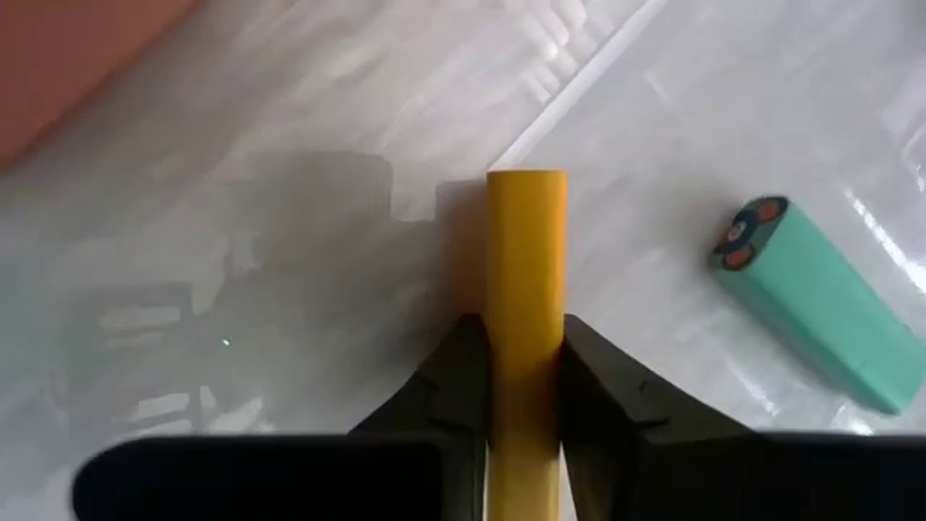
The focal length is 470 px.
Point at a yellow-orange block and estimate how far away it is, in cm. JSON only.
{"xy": [524, 275], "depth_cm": 8.6}
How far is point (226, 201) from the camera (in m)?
0.094
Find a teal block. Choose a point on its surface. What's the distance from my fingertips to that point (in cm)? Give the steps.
Where the fingertips would meet: at (508, 341), depth ≈ 10.9 cm
Teal block: at (810, 303), depth ≈ 12.2 cm
Forward = object depth - fingertip depth = 12.2 - 10.9 = 1.3 cm
Right of the fingertips ≈ 8.1 cm
Down from the fingertips ≈ -0.7 cm
Distance = sqrt(forward^2 + right^2 + down^2) = sqrt(1.3^2 + 8.1^2 + (-0.7)^2) = 8.2 cm
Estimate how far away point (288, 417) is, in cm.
10.3
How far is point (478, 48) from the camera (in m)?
0.106
